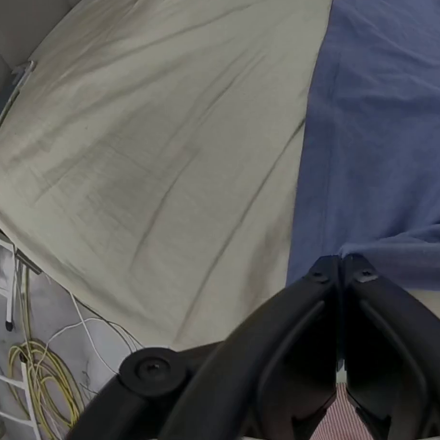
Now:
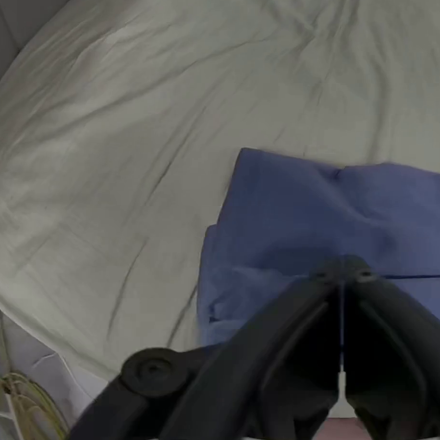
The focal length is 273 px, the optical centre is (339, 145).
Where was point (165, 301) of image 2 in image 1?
[210, 220]
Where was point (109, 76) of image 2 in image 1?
[169, 14]
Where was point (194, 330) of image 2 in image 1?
[242, 256]
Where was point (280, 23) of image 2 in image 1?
out of view
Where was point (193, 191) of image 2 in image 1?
[257, 104]
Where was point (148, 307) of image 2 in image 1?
[187, 227]
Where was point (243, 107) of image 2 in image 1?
[312, 36]
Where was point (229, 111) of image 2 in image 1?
[297, 38]
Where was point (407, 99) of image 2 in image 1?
out of view
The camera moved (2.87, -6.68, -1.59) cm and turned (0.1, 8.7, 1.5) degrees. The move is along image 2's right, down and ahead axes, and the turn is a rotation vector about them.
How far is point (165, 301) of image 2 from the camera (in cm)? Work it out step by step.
Same point in image 1: (210, 220)
Lens distortion: too large to triangulate
Depth ≈ 15.4 cm
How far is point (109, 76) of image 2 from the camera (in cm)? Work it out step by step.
Same point in image 1: (169, 14)
Lens distortion: too large to triangulate
Depth ≈ 24.1 cm
